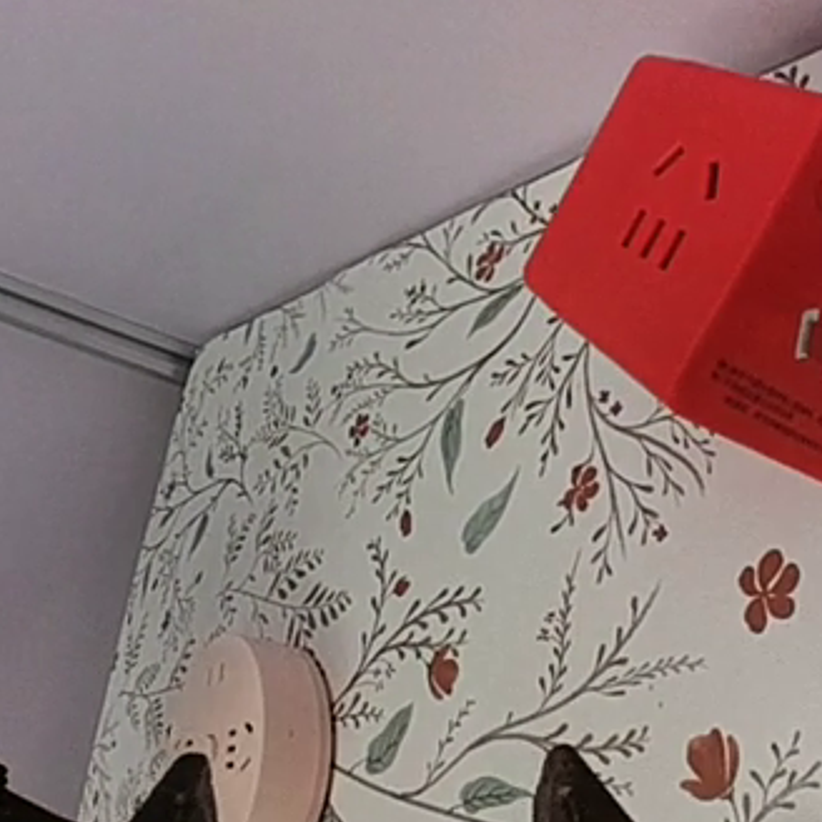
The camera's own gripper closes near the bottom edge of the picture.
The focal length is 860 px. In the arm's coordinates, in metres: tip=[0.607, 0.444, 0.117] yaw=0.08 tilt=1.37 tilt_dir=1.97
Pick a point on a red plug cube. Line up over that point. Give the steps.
Red plug cube: at (735, 209)
Where the gripper would land: (815, 808)
Gap right in the image ≈ 0.054 m, ignoring height (the point only appears left of the landing spot because of the viewpoint)
Gap up in the image ≈ 0.078 m
Image right, in the arm's axes = (cos(yaw), sin(yaw)) = (cos(0.08), sin(0.08)) = (0.997, 0.080)
Image up, in the arm's axes = (-sin(yaw), cos(yaw)) = (-0.080, 0.997)
Move = gap right × image right + gap up × image up = 0.054 × (0.997, 0.080) + 0.078 × (-0.080, 0.997) = (0.048, 0.082) m
Goal = tip + move = (0.607, 0.444) + (0.048, 0.082) = (0.655, 0.526) m
Length of the move = √(0.048² + 0.082²) = 0.095 m
Lined up already (within 0.02 m)? 0.095 ≥ 0.02, so no
